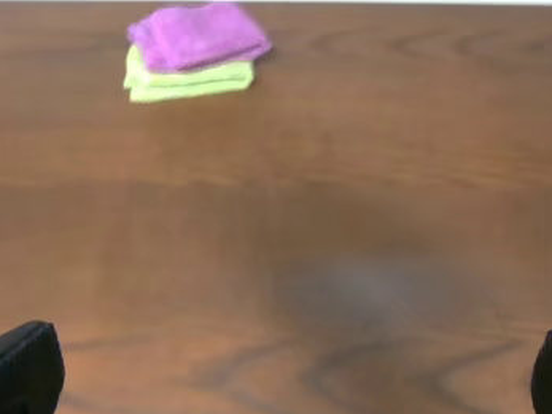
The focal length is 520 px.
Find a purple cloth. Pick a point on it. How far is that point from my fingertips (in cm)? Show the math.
Where the fingertips would meet: pixel (288, 352), depth ≈ 9.5 cm
Purple cloth: pixel (188, 39), depth ≈ 65.0 cm
Forward = object depth - fingertip depth = 65.0 - 9.5 = 55.5 cm
Right of the fingertips ≈ -13.1 cm
Down from the fingertips ≈ -19.8 cm
Distance = √(forward² + right² + down²) = √(55.5² + (-13.1)² + (-19.8)²) = 60.4 cm
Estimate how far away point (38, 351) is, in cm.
8.9
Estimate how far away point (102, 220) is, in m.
0.58
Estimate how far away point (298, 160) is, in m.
0.62
